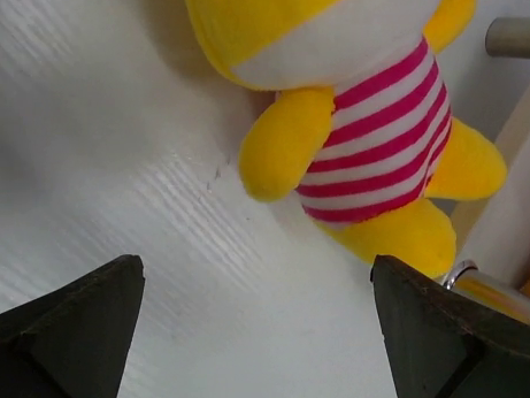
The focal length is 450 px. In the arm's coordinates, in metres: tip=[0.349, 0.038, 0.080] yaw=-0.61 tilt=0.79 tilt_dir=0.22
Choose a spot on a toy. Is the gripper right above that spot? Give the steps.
Toy: at (313, 17)
Going straight down, the gripper lands at: (175, 208)
Offset right in the image: about 0.019 m
Offset up in the image: about 0.076 m
Image right, in the arm's axes = (cos(yaw), sin(yaw)) = (cos(-0.61), sin(-0.61)) = (0.820, -0.573)
Image up, in the arm's axes = (-sin(yaw), cos(yaw)) = (0.573, 0.820)
Move = offset right * image right + offset up * image up = 0.019 * (0.820, -0.573) + 0.076 * (0.573, 0.820) = (0.059, 0.051) m
New position = tip + move = (0.349, 0.038) + (0.059, 0.051) = (0.408, 0.089) m
Distance to move = sqrt(0.059^2 + 0.051^2) = 0.078 m
Lined up (within 0.02 m)? 0.078 >= 0.02, so no
